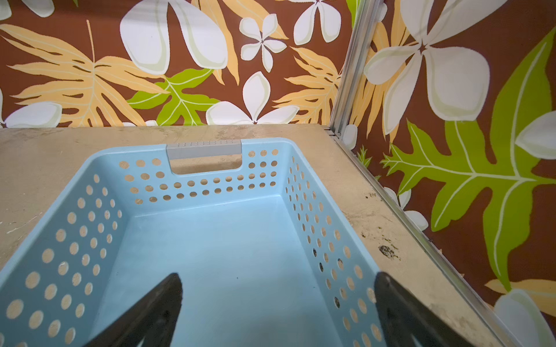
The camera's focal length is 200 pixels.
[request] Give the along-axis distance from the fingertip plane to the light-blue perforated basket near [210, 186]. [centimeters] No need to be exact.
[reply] 16 cm.
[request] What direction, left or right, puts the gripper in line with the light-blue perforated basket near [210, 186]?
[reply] Left.
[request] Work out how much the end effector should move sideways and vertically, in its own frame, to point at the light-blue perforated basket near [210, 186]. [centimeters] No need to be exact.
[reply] 9 cm left, then 4 cm down.
